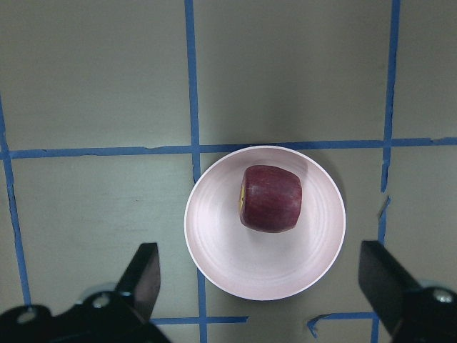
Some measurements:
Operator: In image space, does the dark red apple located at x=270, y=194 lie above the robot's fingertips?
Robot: Yes
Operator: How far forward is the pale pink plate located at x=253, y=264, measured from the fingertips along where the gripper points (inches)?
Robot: 10.1 in
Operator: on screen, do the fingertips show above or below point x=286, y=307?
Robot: Above
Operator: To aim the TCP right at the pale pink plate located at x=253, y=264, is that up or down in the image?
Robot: Down
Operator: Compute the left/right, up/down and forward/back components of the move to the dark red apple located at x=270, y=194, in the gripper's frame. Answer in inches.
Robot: 0.9 in right; 1.0 in down; 7.4 in forward
